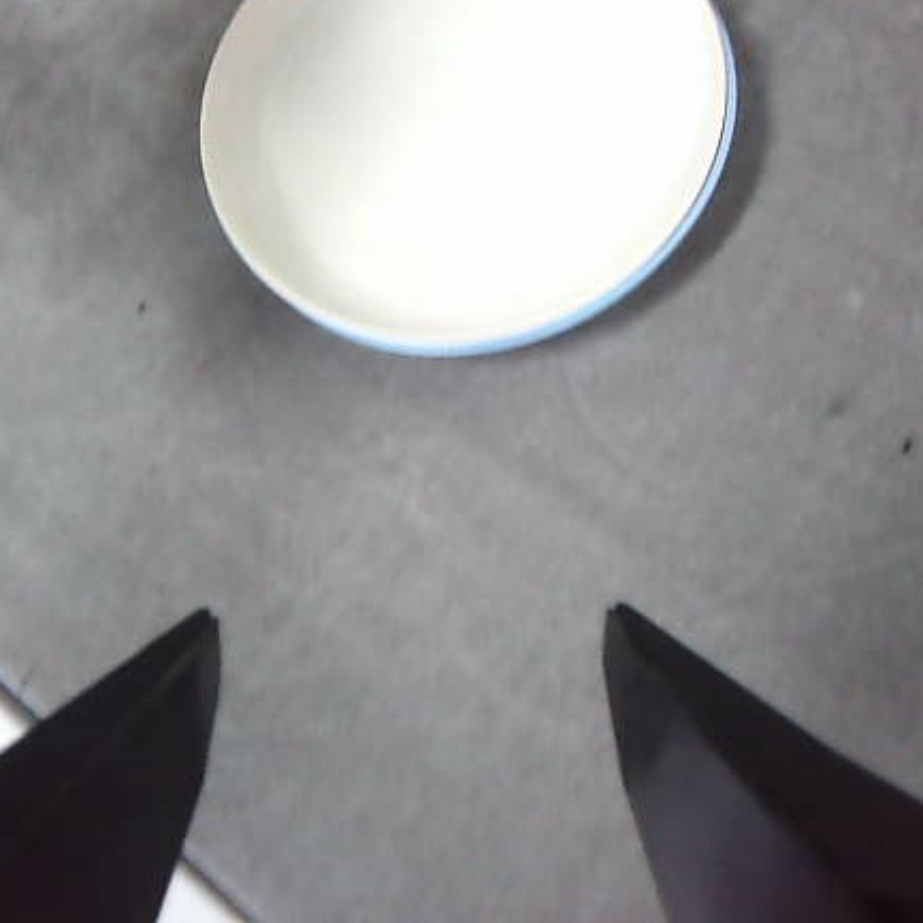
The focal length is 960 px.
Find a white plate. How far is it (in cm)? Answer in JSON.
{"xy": [465, 114], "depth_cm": 40.0}
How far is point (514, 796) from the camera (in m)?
0.316
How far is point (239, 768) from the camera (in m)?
0.342
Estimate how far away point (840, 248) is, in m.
0.343
